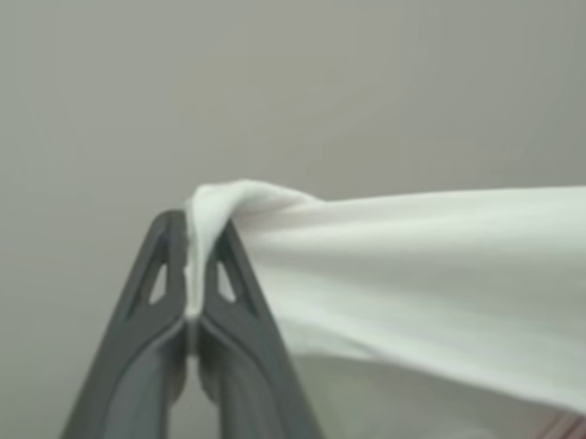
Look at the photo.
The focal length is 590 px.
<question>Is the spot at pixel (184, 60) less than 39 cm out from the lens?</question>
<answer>No</answer>
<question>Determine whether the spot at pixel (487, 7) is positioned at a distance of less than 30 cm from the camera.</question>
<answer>No</answer>
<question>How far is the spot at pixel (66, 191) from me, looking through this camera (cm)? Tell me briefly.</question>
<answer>57.1 cm.</answer>
